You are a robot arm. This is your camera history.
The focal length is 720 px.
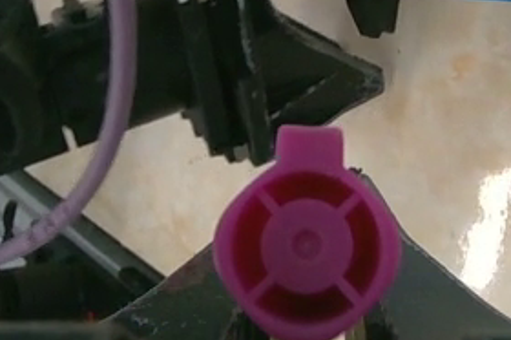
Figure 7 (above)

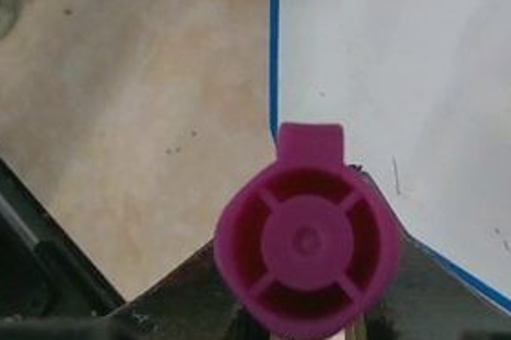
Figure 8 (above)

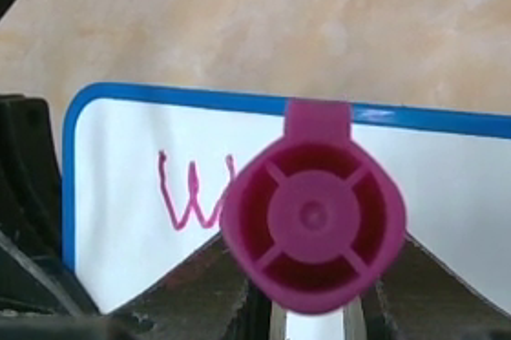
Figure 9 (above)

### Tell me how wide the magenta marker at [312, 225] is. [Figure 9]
Approximately 1.6cm.

